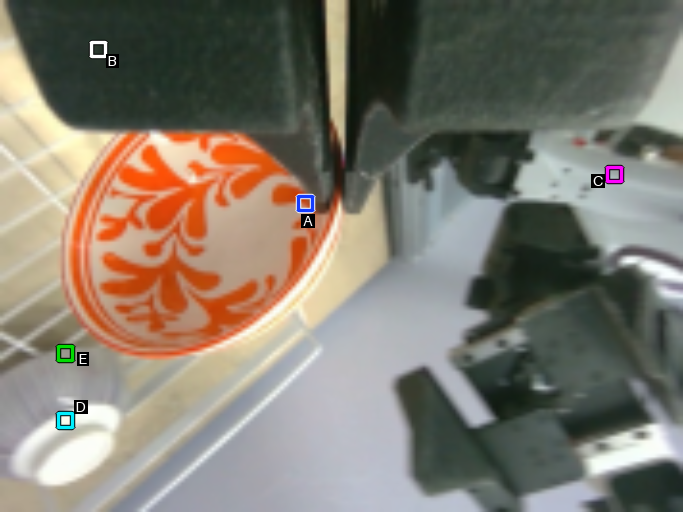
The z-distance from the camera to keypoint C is 398 mm.
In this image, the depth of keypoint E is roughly 309 mm.
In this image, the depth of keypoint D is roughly 292 mm.
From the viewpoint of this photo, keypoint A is 167 mm away.
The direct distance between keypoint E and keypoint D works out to 48 mm.
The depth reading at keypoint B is 31 mm.
